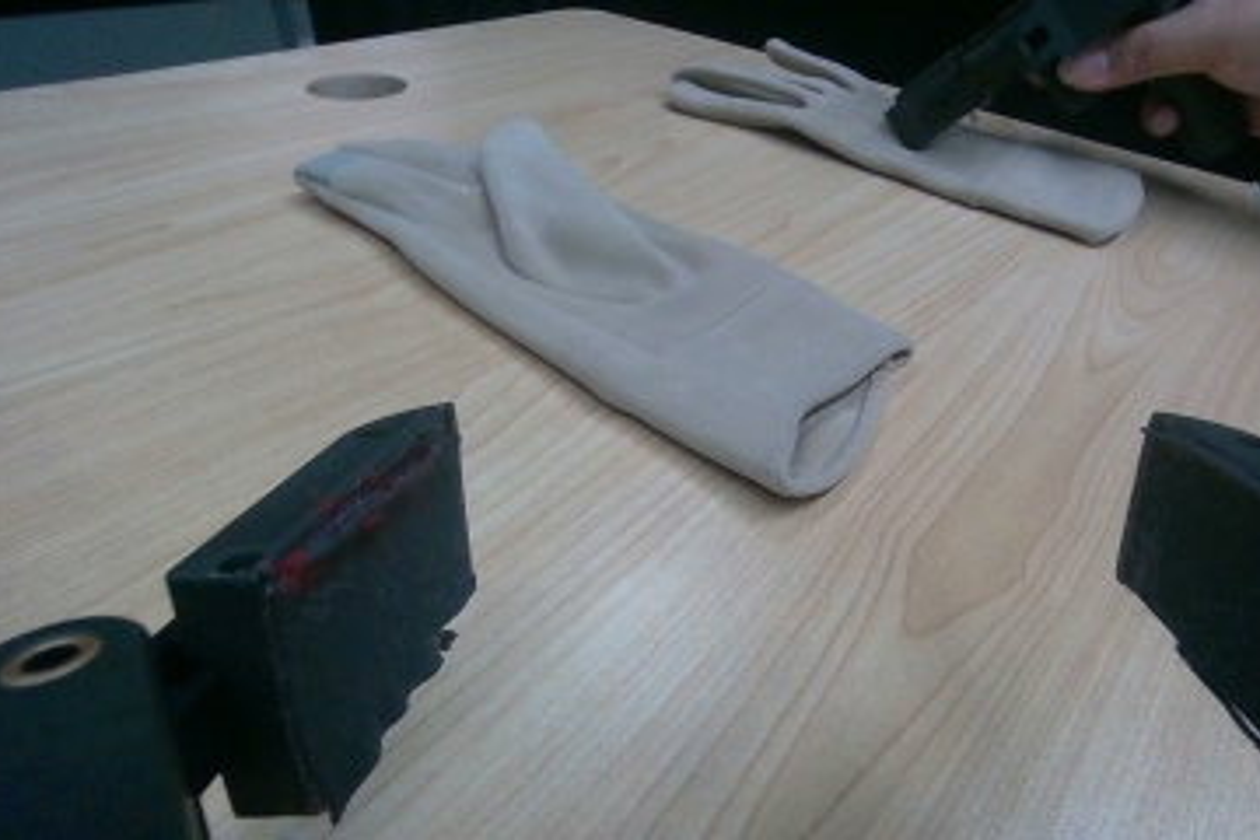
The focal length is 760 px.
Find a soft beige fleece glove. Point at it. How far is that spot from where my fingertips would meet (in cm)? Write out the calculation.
Where the fingertips would meet: at (793, 464), depth ≈ 11.2 cm
Soft beige fleece glove: at (1072, 194), depth ≈ 33.5 cm
Forward = object depth - fingertip depth = 33.5 - 11.2 = 22.3 cm
Right of the fingertips ≈ 14.6 cm
Down from the fingertips ≈ -10.7 cm
Straight-line distance = sqrt(forward^2 + right^2 + down^2) = sqrt(22.3^2 + 14.6^2 + (-10.7)^2) = 28.7 cm
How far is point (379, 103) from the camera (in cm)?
38.1
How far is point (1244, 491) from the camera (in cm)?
7.6
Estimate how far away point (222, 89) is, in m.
0.38
